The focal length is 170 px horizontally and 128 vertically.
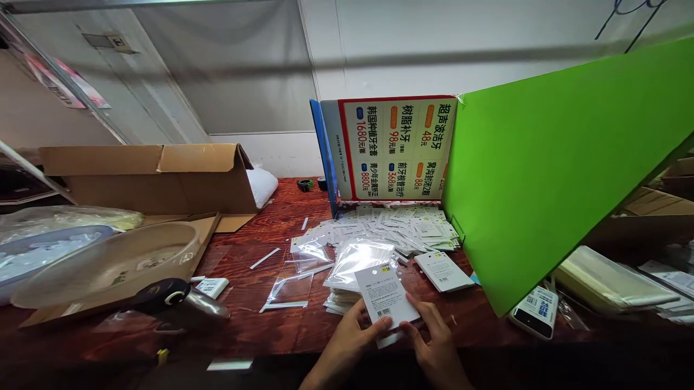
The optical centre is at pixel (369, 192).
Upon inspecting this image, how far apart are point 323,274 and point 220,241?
52.7 centimetres

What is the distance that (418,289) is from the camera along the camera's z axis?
1.581 ft

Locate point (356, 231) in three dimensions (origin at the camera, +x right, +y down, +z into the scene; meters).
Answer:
(-0.053, 0.208, 0.696)

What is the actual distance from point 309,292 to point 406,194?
0.664 metres

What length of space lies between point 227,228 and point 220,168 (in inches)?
14.55

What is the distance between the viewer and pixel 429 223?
28.17 inches

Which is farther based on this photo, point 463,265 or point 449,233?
point 449,233

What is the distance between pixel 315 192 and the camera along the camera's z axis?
1.166 meters

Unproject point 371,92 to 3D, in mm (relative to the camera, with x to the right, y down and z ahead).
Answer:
(26, -1240, 1592)

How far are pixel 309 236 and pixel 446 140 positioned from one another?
76.6cm

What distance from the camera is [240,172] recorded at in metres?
0.809

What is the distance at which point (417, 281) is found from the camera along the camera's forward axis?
1.664 feet

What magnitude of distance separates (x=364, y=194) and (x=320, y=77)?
1.566m

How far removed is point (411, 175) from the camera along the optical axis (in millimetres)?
829

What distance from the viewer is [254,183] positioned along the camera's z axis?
1008 mm

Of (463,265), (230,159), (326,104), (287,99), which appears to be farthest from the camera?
(287,99)

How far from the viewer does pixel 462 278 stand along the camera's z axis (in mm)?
479

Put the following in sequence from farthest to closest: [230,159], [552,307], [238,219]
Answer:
1. [238,219]
2. [230,159]
3. [552,307]

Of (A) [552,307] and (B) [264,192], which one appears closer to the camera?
(A) [552,307]

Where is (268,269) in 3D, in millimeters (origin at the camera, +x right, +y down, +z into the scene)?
(-337, 337, 573)

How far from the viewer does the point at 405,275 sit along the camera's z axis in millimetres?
520

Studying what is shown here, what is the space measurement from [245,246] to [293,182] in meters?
0.789

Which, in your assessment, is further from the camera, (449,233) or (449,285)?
(449,233)
